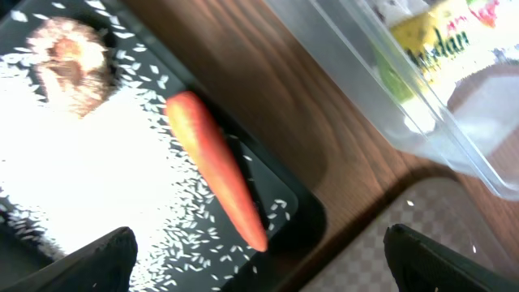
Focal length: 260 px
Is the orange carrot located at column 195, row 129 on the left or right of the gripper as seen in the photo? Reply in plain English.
With respect to the fingers, the orange carrot located at column 195, row 129 is located on the left.

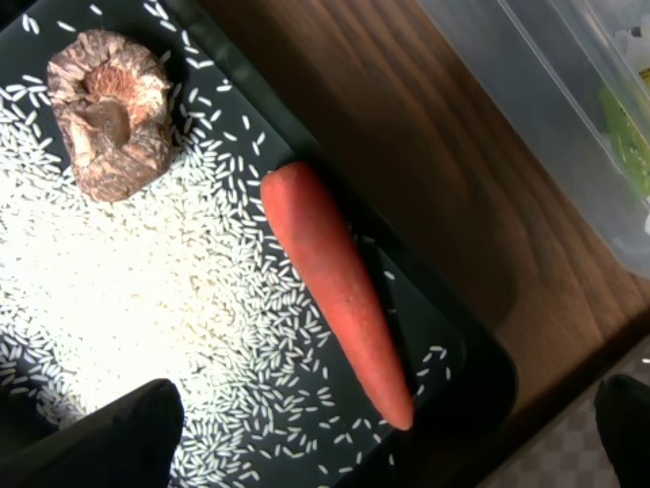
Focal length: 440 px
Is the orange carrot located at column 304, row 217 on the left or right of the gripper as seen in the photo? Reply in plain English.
With respect to the fingers, the orange carrot located at column 304, row 217 is located on the left.

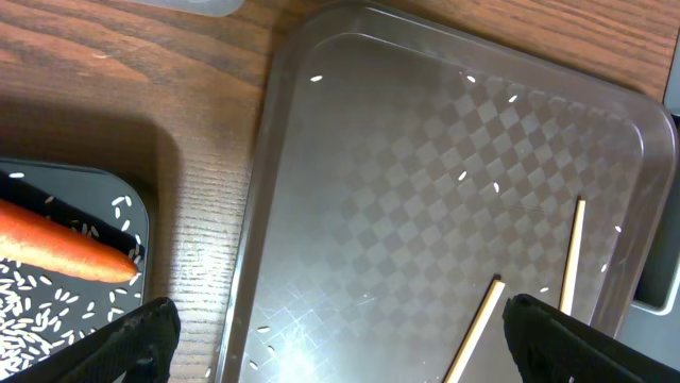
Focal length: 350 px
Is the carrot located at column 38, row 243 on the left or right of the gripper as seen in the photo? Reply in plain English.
With respect to the fingers, the carrot located at column 38, row 243 is located on the left.

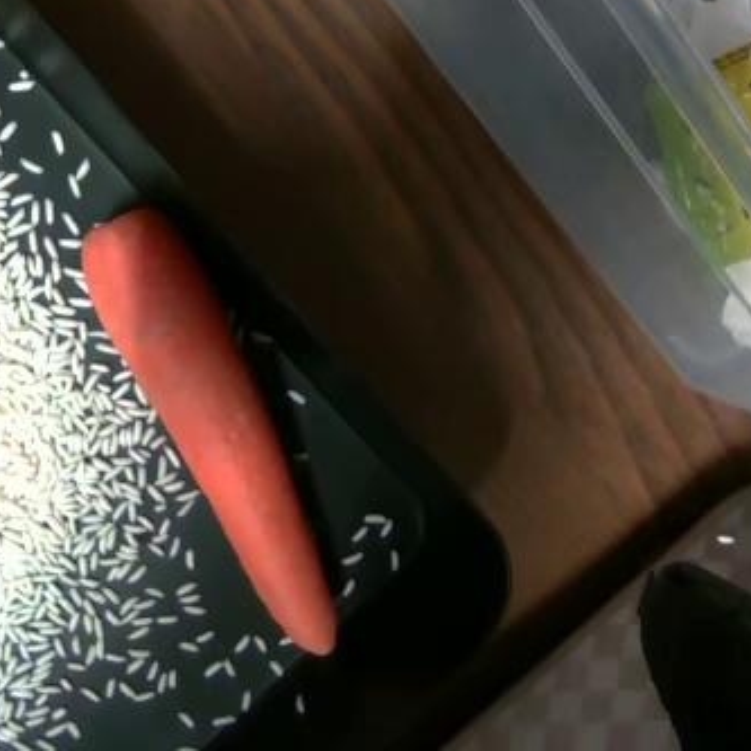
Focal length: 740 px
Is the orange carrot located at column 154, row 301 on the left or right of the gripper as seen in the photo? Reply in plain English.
With respect to the fingers, the orange carrot located at column 154, row 301 is located on the left.

